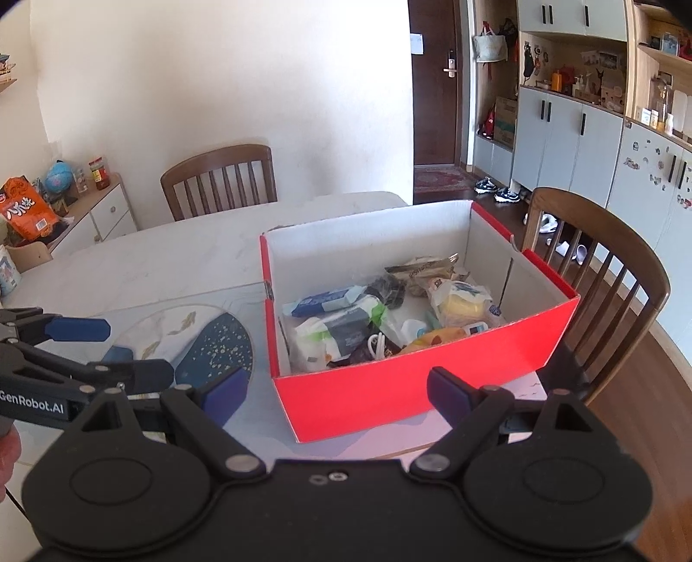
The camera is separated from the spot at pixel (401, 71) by 103.6 cm.
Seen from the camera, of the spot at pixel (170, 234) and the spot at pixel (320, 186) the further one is the spot at pixel (320, 186).
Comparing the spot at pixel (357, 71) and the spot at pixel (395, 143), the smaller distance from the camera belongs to the spot at pixel (357, 71).
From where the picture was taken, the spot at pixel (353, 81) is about 105.1 cm away.
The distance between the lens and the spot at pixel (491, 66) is 208.1 cm.
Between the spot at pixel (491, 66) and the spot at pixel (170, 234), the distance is 294.9 cm.
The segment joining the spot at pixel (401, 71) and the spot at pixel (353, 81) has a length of 20.1 cm.
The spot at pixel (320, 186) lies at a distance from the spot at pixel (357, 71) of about 51.6 cm.
